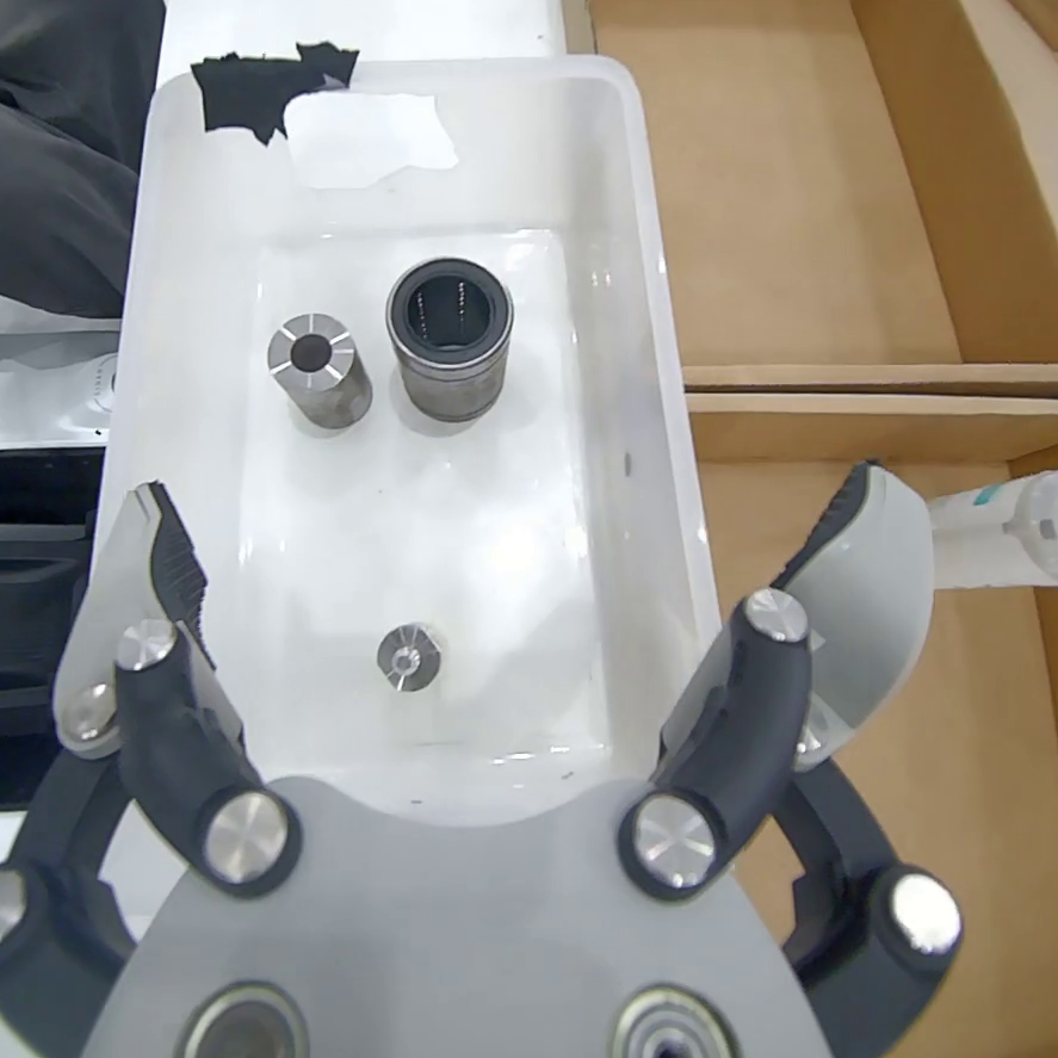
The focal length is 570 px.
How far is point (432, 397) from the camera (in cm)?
26.1
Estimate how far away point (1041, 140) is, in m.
0.28
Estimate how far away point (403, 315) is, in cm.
23.2
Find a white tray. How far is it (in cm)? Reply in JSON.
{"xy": [410, 113], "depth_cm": 24.6}
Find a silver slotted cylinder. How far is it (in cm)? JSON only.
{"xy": [317, 372], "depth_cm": 24.5}
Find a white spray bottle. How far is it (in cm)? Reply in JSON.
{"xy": [1056, 524], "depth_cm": 18.0}
